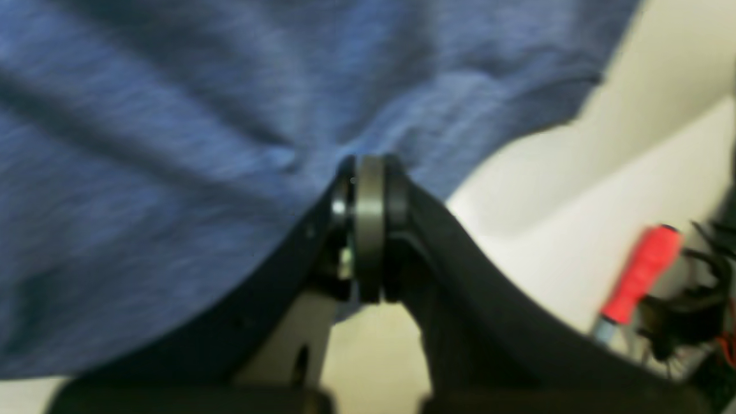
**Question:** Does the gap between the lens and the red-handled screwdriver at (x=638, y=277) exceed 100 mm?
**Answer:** yep

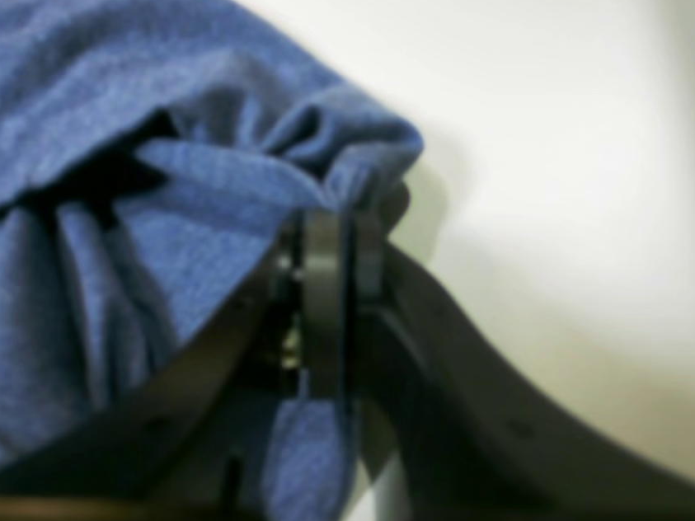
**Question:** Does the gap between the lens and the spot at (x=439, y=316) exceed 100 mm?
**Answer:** nope

